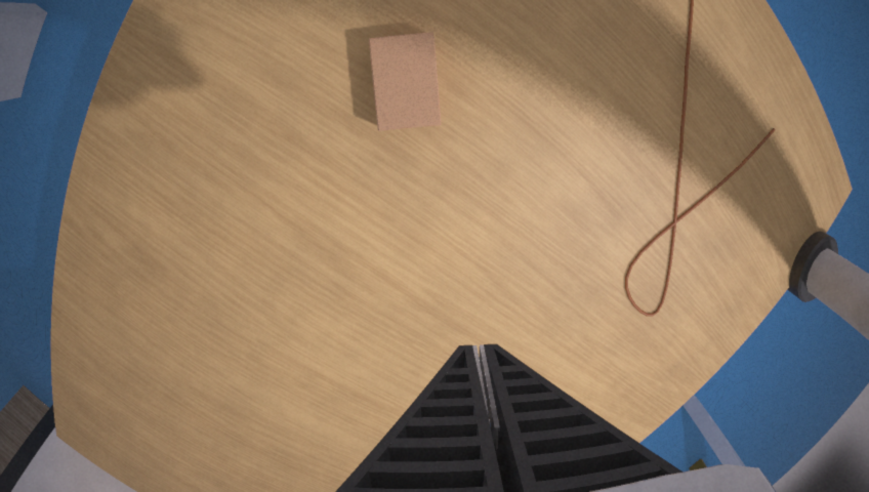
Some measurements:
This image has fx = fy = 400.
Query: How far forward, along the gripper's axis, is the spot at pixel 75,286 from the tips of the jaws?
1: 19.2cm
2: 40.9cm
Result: 1
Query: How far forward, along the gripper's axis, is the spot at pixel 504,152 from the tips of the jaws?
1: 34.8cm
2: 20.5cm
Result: 2
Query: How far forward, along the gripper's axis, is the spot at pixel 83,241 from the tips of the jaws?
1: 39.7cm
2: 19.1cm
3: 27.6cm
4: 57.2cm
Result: 2
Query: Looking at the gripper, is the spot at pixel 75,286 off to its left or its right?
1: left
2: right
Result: 1
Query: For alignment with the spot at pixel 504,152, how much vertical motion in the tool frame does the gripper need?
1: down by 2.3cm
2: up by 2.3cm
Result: 2
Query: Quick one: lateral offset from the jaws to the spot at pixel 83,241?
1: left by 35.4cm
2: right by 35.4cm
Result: 1
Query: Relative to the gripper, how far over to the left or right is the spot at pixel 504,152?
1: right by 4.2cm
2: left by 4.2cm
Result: 1
